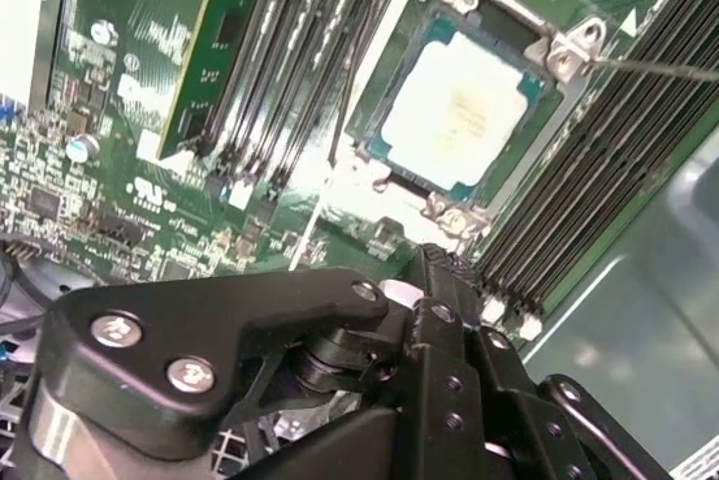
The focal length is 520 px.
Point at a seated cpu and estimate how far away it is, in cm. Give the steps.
Location: (462, 109)
Edges: (416, 182), (497, 44)
Apparent size = √((497 − 416)² + (182 − 44)²) = 160 px
Real size ≈ 5.6 cm
Distance from the camera = focal length × real size / apparent size = 520 × 5.6 / 160 = 18.2 cm
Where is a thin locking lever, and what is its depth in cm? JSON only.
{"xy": [663, 66], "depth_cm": 18.2}
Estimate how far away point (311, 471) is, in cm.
6.8
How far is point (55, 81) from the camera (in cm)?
18.8
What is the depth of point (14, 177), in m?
0.209
